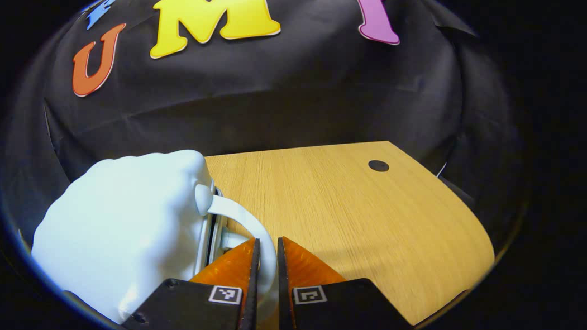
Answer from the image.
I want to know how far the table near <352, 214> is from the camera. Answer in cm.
Around 27.4cm.
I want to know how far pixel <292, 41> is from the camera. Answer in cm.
Around 30.4cm.
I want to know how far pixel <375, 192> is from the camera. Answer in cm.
Around 31.9cm.
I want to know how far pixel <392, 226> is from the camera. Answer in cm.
Around 24.3cm.
